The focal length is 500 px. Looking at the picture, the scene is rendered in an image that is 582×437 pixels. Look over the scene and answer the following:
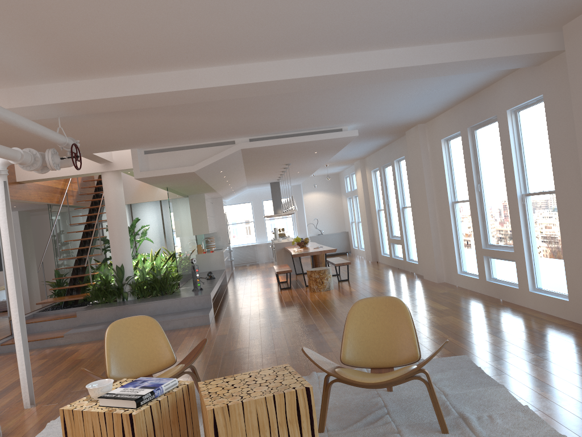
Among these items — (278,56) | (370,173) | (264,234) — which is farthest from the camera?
(264,234)

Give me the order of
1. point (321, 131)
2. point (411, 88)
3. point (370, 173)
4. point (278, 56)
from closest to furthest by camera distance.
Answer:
point (278, 56) → point (411, 88) → point (321, 131) → point (370, 173)

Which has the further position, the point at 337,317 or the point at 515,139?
the point at 337,317

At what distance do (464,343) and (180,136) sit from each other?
449 centimetres

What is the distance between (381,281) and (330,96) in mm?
4834

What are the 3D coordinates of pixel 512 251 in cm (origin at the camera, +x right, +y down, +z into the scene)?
(274, 40, 622)

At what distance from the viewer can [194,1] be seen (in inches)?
122

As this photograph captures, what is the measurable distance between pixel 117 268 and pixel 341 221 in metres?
9.96

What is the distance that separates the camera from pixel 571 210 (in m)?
4.92

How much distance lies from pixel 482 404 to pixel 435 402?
0.53 metres

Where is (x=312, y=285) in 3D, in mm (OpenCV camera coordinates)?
(392, 1238, 9268)

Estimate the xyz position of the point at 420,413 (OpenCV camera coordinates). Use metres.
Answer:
(0.86, 1.29, 3.34)

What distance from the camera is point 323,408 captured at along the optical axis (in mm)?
3235

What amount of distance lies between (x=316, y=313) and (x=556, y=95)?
4094 mm

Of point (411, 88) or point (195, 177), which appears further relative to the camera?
point (195, 177)

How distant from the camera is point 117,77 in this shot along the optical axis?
436 cm

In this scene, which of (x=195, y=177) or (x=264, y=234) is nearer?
(x=195, y=177)

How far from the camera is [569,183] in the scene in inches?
193

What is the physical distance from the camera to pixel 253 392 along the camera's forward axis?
264 centimetres

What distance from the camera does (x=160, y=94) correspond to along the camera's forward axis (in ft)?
14.6

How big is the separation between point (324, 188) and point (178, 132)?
10773 millimetres

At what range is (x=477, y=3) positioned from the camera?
3.72m

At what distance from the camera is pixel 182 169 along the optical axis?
295 inches
